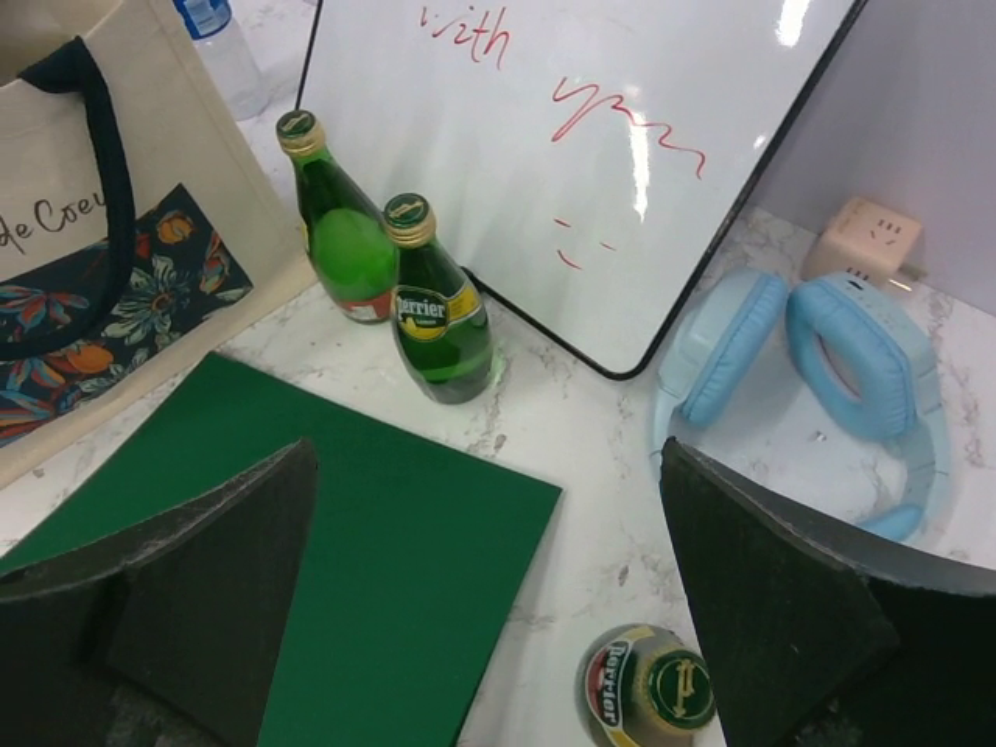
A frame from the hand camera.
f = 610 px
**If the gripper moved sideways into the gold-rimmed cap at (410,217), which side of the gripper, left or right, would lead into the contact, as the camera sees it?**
left

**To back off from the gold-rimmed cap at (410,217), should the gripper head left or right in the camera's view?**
right

